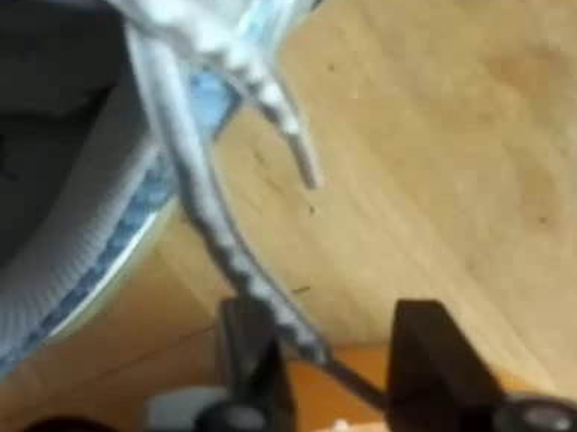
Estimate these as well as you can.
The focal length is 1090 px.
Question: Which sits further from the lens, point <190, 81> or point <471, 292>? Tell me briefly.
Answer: Looks like point <471, 292>.

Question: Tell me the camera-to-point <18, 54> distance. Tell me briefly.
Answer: Roughly 0.181 m.

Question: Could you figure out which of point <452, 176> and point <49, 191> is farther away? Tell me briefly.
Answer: Point <452, 176> is the more distant one.

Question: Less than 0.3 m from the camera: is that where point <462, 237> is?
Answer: Yes.

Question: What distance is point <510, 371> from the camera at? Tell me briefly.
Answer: About 0.250 m.

